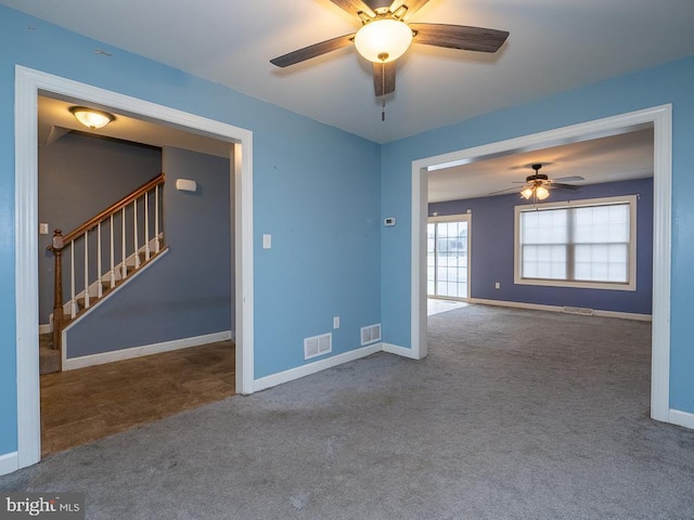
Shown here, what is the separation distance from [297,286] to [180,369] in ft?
5.03

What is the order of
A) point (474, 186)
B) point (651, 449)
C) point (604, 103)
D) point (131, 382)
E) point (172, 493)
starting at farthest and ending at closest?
point (474, 186)
point (131, 382)
point (604, 103)
point (651, 449)
point (172, 493)

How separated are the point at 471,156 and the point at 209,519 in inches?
136

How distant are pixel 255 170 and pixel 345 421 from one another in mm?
2140

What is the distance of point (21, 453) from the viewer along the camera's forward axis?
76.5 inches

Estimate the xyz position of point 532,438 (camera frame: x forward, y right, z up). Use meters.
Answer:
(2.29, 1.20, -1.15)

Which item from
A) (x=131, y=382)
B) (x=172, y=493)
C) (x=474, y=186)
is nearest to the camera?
(x=172, y=493)

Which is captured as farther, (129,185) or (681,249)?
(129,185)

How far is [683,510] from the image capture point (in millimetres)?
1641

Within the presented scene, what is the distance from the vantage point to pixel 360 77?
8.73 ft

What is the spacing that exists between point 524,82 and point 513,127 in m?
0.50

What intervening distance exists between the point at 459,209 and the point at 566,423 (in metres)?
6.78

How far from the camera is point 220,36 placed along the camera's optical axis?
86.0 inches

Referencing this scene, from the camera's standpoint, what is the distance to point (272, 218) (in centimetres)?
318

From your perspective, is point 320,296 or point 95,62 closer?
point 95,62

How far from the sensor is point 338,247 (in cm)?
379

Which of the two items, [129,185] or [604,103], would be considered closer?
[604,103]

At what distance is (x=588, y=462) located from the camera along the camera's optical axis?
2.02m

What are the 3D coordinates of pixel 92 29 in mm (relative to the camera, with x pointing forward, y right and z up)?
(2115, -1518, 1376)

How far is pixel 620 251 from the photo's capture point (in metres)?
6.54

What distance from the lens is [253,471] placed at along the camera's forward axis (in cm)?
194

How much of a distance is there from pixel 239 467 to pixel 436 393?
1706 mm

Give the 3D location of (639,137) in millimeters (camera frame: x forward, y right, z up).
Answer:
(4043, 3335, 1405)
